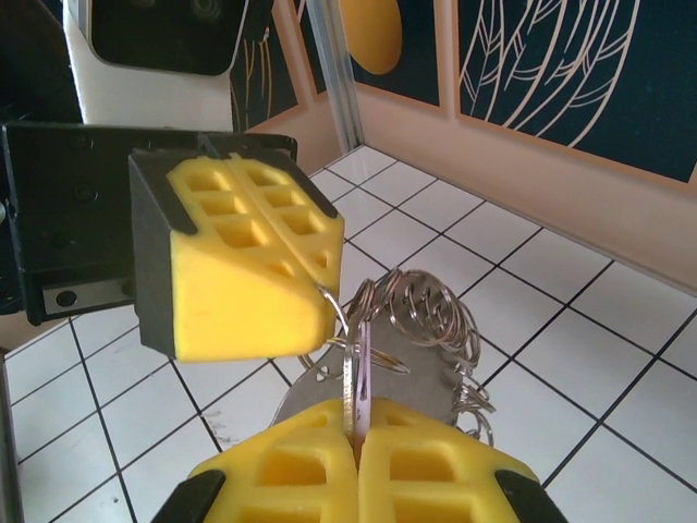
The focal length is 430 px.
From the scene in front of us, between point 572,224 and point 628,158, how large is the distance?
125mm

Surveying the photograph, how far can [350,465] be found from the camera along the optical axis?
0.065 metres

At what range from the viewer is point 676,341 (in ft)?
1.455

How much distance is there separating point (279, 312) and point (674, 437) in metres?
0.442

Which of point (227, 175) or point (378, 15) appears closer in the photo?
point (227, 175)

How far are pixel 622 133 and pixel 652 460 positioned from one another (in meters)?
0.331

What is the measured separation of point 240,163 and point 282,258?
4.4cm

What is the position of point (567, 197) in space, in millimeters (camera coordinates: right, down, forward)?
(292, -91, 568)

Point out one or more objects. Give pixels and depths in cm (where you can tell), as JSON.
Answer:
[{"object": "pale lilac key", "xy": [366, 366]}, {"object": "aluminium post", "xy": [332, 76], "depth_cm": 79.7}]

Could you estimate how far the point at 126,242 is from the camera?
0.143 meters

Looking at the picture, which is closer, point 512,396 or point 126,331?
point 512,396

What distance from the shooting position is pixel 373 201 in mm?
720

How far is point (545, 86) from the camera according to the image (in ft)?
1.676

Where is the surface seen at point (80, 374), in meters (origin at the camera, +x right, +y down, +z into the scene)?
(-0.364, 0.147, 0.578)

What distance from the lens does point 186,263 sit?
0.316ft

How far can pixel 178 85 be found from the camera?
5.62 inches

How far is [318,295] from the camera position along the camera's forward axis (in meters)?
0.098
